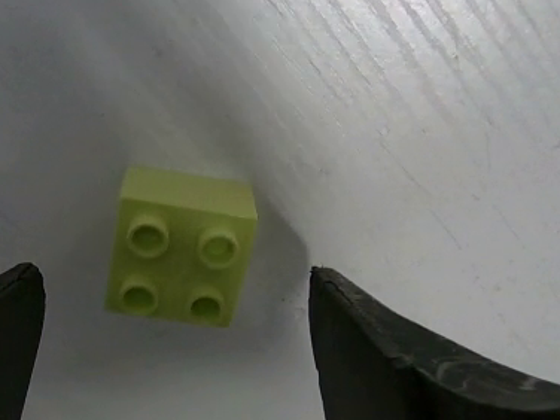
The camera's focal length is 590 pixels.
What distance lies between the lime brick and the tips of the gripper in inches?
approx 0.9in

